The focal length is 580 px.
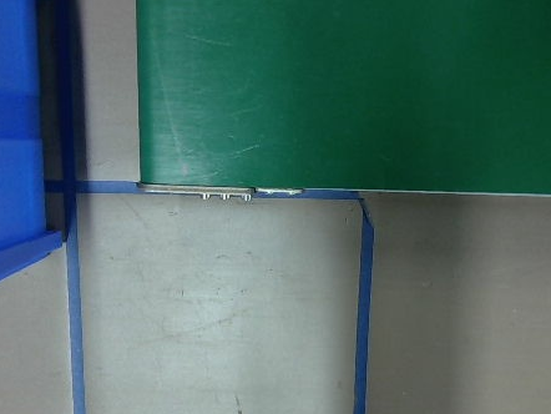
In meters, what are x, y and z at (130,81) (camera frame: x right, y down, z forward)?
(-0.111, -0.096, 0.462)

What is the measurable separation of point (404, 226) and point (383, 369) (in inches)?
4.88

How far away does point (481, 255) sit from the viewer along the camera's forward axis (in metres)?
0.461

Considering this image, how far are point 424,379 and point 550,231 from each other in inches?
6.34

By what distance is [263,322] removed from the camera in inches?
18.88

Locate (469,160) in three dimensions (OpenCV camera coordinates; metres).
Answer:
(0.131, -0.032, 0.384)

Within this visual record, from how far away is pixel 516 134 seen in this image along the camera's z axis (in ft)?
1.249

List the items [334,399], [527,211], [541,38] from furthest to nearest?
[334,399], [527,211], [541,38]

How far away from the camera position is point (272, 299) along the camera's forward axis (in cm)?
47.7

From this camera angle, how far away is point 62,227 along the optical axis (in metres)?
0.480

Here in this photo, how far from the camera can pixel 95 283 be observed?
485 mm

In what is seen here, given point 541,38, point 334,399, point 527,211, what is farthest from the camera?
point 334,399

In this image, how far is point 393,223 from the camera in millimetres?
462

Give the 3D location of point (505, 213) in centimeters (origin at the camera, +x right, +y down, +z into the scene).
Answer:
(18.5, 0.5, 45.5)

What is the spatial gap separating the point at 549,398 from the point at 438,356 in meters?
0.104

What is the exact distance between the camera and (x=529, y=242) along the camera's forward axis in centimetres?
45.7

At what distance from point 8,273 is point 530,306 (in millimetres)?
397

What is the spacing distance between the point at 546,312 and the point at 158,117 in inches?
13.49

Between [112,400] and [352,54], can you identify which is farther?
[112,400]

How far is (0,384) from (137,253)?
6.62 inches

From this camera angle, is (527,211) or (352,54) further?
(527,211)

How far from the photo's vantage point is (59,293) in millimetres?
488

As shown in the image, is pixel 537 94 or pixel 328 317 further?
pixel 328 317
